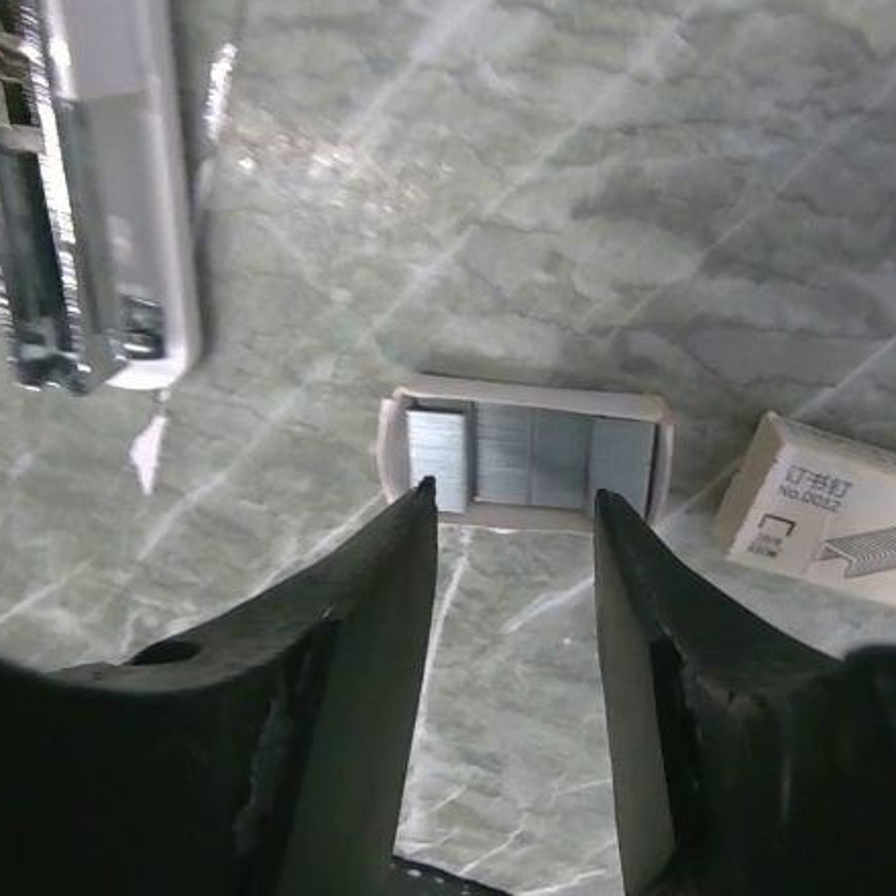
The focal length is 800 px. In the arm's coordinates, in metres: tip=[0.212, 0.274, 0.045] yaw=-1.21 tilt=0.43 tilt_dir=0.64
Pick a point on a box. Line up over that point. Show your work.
Box: at (831, 510)
Spot straight below the gripper: (530, 439)
Gap right in the picture ≈ 0.062 m
Gap up in the picture ≈ -0.008 m
Picture right, in the arm's axes = (cos(yaw), sin(yaw)) = (cos(-1.21), sin(-1.21)) = (0.353, -0.936)
Picture up, in the arm's axes = (-sin(yaw), cos(yaw)) = (0.936, 0.353)
Move = gap right × picture right + gap up × picture up = 0.062 × (0.353, -0.936) + (-0.008) × (0.936, 0.353) = (0.014, -0.061) m
Target = tip + move = (0.212, 0.274) + (0.014, -0.061) = (0.226, 0.213) m
Distance to move = √(0.014² + (-0.061)²) = 0.063 m
Already lined up (within 0.02 m)? 0.063 ≥ 0.02, so no
